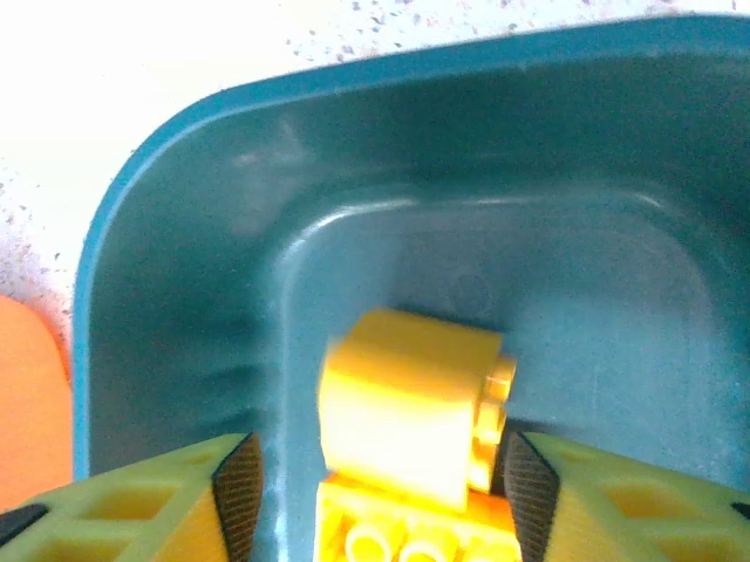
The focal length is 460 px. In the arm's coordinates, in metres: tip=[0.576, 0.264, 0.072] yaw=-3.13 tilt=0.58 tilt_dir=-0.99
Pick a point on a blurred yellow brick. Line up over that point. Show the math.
Blurred yellow brick: pixel (404, 404)
Where the gripper would land: (407, 431)
Gap right in the picture ≈ 0.000 m
Gap up in the picture ≈ 0.007 m
Picture right, in the arm's axes = (cos(yaw), sin(yaw)) = (cos(-3.13), sin(-3.13)) = (-1.000, -0.012)
Picture up, in the arm's axes = (-sin(yaw), cos(yaw)) = (0.012, -1.000)
Move = gap right × picture right + gap up × picture up = 0.000 × (-1.000, -0.012) + 0.007 × (0.012, -1.000) = (0.000, -0.007) m
New position = tip + move = (0.576, 0.264) + (0.000, -0.007) = (0.576, 0.257) m
Distance to move = √(0.000² + (-0.007)²) = 0.007 m
Lined up already (within 0.02 m)? 0.007 < 0.02, so yes
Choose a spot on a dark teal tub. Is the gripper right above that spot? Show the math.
Dark teal tub: pixel (177, 234)
Where the gripper would land: (407, 431)
Gap right in the picture ≈ -0.055 m
Gap up in the picture ≈ 0.049 m
Picture right, in the arm's axes = (cos(yaw), sin(yaw)) = (cos(-3.13), sin(-3.13)) = (-1.000, -0.012)
Picture up, in the arm's axes = (-sin(yaw), cos(yaw)) = (0.012, -1.000)
Move = gap right × picture right + gap up × picture up = -0.055 × (-1.000, -0.012) + 0.049 × (0.012, -1.000) = (0.056, -0.048) m
New position = tip + move = (0.576, 0.264) + (0.056, -0.048) = (0.632, 0.216) m
Distance to move = √(0.056² + (-0.048)²) = 0.074 m
Lined up (within 0.02 m)? 0.074 ≥ 0.02, so no
